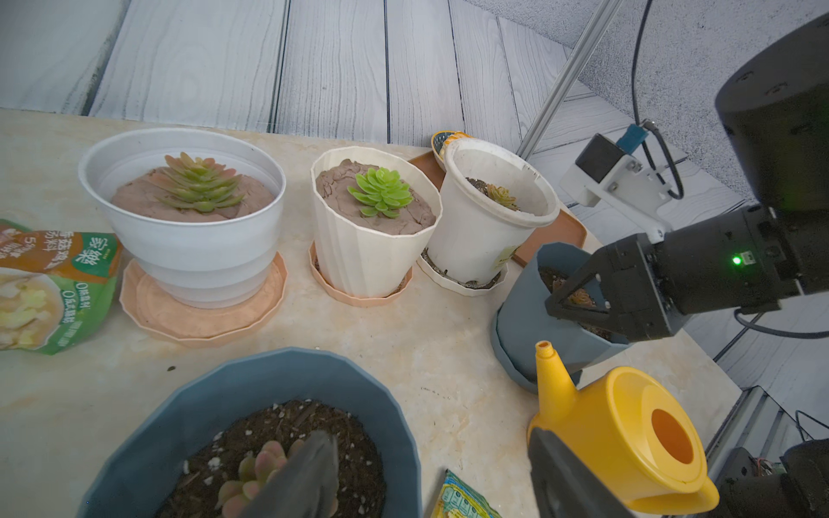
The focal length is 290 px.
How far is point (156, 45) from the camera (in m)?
0.386
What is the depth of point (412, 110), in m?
0.619
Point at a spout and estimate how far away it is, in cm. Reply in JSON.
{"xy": [557, 389], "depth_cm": 27.4}
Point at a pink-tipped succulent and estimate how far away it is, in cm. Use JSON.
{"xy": [257, 468], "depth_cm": 16.6}
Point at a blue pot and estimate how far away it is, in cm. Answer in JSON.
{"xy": [522, 322], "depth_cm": 32.5}
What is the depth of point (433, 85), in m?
0.605
